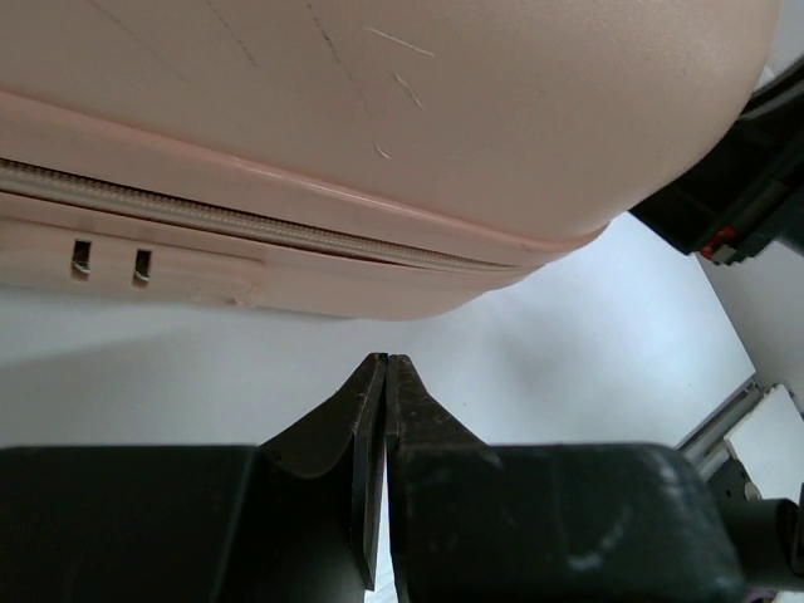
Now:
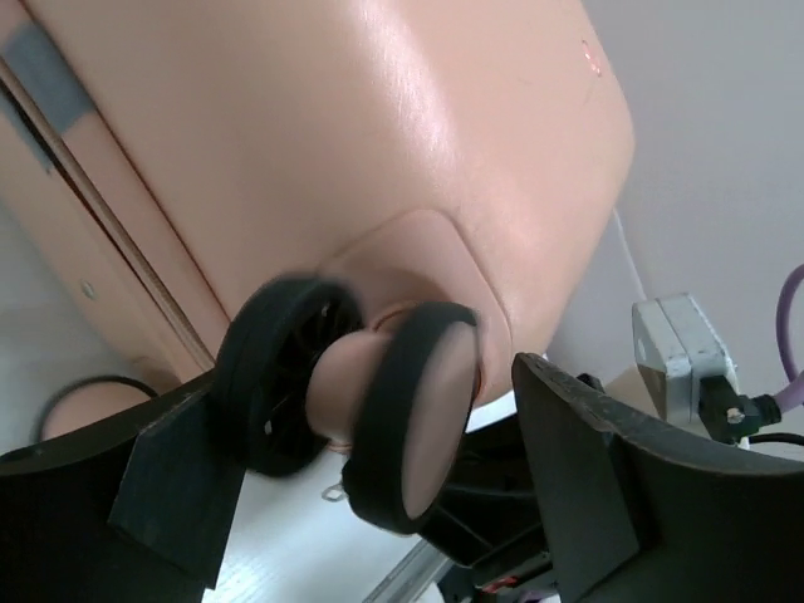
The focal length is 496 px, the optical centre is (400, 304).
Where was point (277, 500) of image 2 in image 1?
hidden
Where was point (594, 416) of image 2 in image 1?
on the gripper
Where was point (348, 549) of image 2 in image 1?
hidden
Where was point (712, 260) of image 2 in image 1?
out of view
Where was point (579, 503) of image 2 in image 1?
on the gripper
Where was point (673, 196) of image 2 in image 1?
out of view
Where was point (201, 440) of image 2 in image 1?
on the gripper
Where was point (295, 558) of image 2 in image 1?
hidden
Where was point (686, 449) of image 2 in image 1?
on the gripper
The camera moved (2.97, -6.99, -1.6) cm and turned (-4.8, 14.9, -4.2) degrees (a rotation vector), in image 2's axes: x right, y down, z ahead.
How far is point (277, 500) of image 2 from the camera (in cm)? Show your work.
Match in image 1: hidden, so can't triangulate
Depth ≈ 32.1 cm
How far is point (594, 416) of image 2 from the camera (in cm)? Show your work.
Match in image 1: it moves with the camera, so can't triangulate
Depth ≈ 9.3 cm
